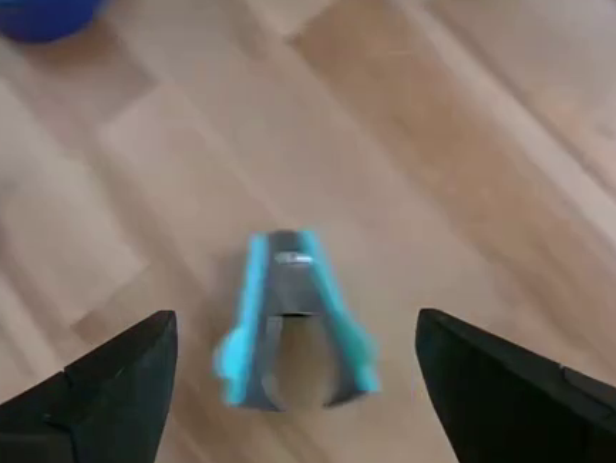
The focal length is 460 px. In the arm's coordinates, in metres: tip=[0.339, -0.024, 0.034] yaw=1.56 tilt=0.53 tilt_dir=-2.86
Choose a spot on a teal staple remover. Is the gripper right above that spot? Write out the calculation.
Teal staple remover: at (292, 292)
Spot straight below the gripper: (311, 325)
Offset right in the image: about -0.005 m
Offset up in the image: about 0.010 m
Image right, in the arm's axes = (cos(yaw), sin(yaw)) = (cos(1.56), sin(1.56)) = (0.011, 1.000)
Image up, in the arm's axes = (-sin(yaw), cos(yaw)) = (-1.000, 0.011)
Move = offset right * image right + offset up * image up = -0.005 * (0.011, 1.000) + 0.010 * (-1.000, 0.011) = (-0.010, -0.005) m
New position = tip + move = (0.339, -0.024) + (-0.010, -0.005) = (0.329, -0.029) m
Distance to move = sqrt((-0.010)^2 + (-0.005)^2) = 0.011 m
Lined up (within 0.02 m)? 0.011 < 0.02, so yes
